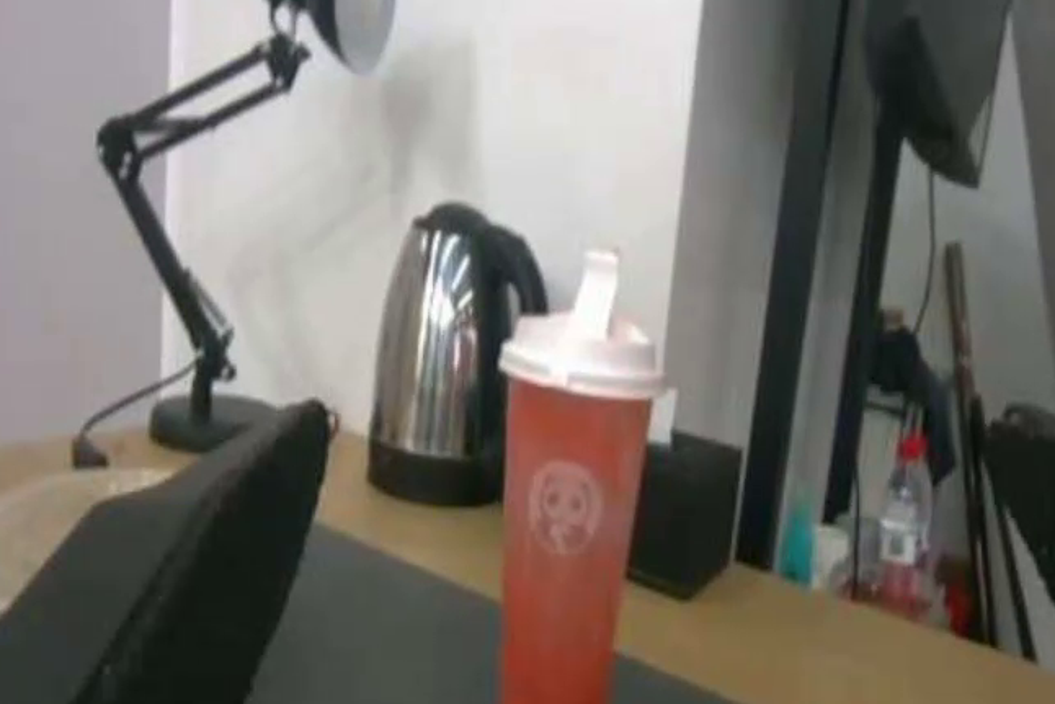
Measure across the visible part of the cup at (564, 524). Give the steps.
Actual size ≈ 6.8 cm
Edges: (503, 524), (632, 525)
Apparent size = √((632 - 503)² + (525 - 524)²) = 129 px
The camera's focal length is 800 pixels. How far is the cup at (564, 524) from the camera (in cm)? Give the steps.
Depth = focal length · actual size / apparent size = 800 · 6.8 / 129 = 42.2 cm
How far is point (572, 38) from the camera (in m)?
0.891
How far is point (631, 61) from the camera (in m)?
0.856
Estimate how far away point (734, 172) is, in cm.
93.7
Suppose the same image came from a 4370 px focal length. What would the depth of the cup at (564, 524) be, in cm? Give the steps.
Depth = focal length · actual size / apparent size = 4370 · 6.8 / 129 = 230.4 cm
